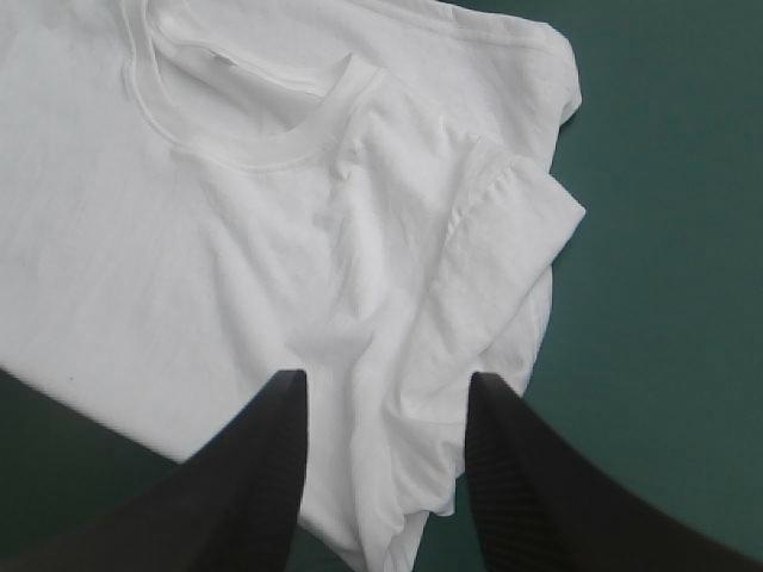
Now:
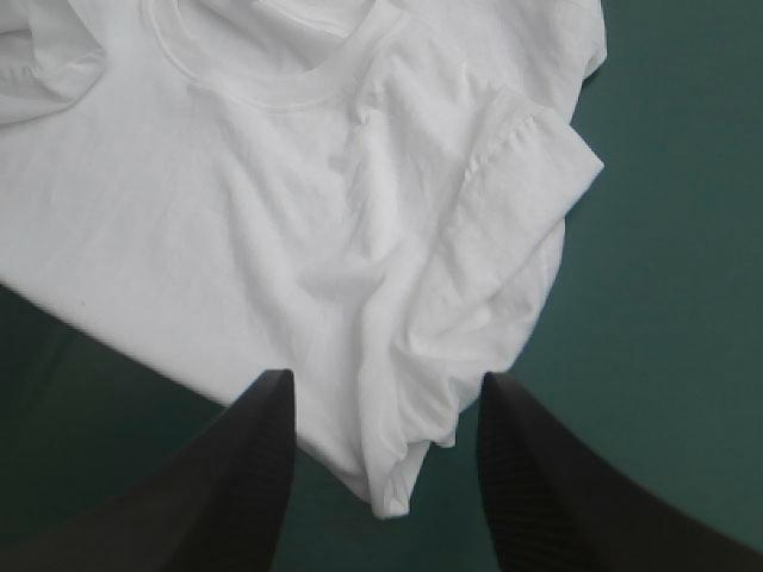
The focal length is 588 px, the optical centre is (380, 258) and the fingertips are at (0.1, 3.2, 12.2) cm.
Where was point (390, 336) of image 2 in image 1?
[381, 399]
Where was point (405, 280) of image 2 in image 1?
[394, 338]
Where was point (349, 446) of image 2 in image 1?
[345, 519]
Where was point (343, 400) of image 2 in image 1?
[338, 468]
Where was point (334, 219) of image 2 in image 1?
[321, 278]
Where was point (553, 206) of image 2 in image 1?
[538, 255]
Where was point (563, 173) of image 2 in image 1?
[545, 221]
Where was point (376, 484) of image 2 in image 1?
[374, 560]
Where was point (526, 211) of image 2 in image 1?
[511, 262]
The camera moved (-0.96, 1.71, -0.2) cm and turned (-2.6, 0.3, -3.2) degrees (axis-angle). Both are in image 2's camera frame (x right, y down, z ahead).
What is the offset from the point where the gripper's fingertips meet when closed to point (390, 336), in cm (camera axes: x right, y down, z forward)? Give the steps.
In image 1: (381, 399)
Lens distortion: small
Corrected for the turn = (381, 399) rotated by (2.6, -0.3, 3.2) degrees = (371, 371)
Disparity in y = 371 − 336 = 35 px
Pixels from centre = 371 − 258 = 113 px
Depth = (focal length × move down − pixels from centre × move ahead) / disparity = (588 × 1.71 − 113 × (-0.2)) / 35 = (1005.48 − (-22.6)) / 35 = 1028.08 / 35 = 29.4 cm
Right of the camera = (x − centre x) × depth / focal length = (390 − 380) × 29.4 / 588 = 0.5 cm
Down from the camera = (y − centre y) × depth / focal length = (336 − 258) × 29.4 / 588 = 3.9 cm
From the fingertips = (right, down, depth) − fingertips = (0.5, 3.9, 29.4) − (0.1, 3.2, 12.2) = (0.4, 0.7, 17.2) cm
Is that point where the fingertips would close? no
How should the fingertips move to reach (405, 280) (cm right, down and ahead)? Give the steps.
In image 1: (394, 338)
Lens distortion: small
Corrected for the turn = (394, 338) rotated by (2.6, -0.3, 3.2) degrees = (387, 312)
Disparity in y = 312 − 280 = 32 px
Pixels from centre = 312 − 258 = 54 px
Depth = (focal length × move down − pixels from centre × move ahead) / disparity = (588 × 1.71 − 54 × (-0.2)) / 32 = (1005.48 − (-10.8)) / 32 = 1016.28 / 32 = 31.8 cm
Right of the camera = (x − centre x) × depth / focal length = (405 − 380) × 31.8 / 588 = 1.4 cm
Down from the camera = (y − centre y) × depth / focal length = (280 − 258) × 31.8 / 588 = 1.2 cm
From the fingertips = (right, down, depth) − fingertips = (1.4, 1.2, 31.8) − (0.1, 3.2, 12.2) = (1.3, -2.0, 19.6) cm
Is that point where the fingertips would close? no
